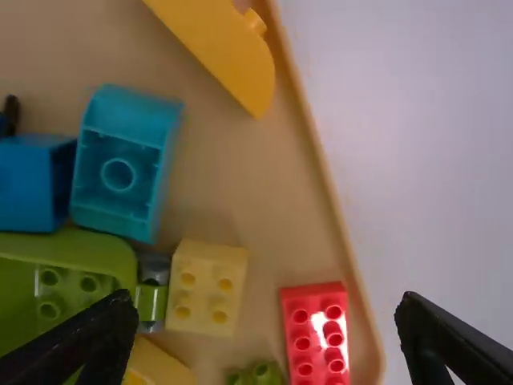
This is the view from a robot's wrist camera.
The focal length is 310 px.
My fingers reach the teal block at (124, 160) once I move 5 cm left, 3 cm up and 4 cm forward.
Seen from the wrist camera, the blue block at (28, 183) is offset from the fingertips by 8 cm left.
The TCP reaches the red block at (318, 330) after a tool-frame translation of 3 cm right, 6 cm down and 4 cm forward.
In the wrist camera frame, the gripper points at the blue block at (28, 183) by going up.
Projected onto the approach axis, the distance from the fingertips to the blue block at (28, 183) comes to 3 cm.
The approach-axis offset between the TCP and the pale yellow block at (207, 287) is 4 cm.
